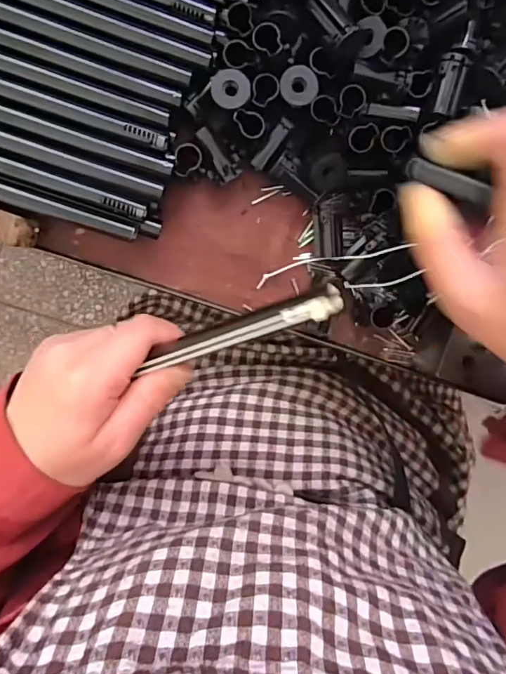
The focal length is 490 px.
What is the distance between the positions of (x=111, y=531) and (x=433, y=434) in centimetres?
27.1

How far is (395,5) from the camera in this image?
0.259 m

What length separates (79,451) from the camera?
23.9 centimetres

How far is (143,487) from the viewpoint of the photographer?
330 mm

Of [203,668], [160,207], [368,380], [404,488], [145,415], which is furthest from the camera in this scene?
[368,380]

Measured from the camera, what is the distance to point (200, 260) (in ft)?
1.021

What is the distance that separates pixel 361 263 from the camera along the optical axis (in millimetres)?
307

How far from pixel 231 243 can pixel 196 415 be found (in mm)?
132

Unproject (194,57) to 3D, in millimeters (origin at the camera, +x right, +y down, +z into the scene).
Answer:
(-33, -154, 254)

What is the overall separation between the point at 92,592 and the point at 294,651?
0.091 metres

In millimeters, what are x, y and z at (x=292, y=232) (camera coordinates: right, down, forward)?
(26, -69, 312)

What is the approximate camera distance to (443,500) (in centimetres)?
41.5

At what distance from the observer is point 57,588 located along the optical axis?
243mm

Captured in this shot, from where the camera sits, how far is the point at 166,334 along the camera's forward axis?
253mm

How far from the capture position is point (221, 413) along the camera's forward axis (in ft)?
1.187

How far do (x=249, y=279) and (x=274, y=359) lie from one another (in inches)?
4.30

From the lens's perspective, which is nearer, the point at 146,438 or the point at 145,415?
the point at 145,415

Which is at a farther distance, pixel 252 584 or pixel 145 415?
pixel 145 415

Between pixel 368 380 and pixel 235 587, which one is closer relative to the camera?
pixel 235 587

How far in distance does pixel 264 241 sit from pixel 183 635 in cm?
21.2

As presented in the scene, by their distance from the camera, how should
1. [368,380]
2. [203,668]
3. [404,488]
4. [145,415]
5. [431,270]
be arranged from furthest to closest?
[368,380], [404,488], [145,415], [431,270], [203,668]

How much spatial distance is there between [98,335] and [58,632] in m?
0.124

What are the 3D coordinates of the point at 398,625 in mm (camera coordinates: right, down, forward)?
(65, 127, 228)
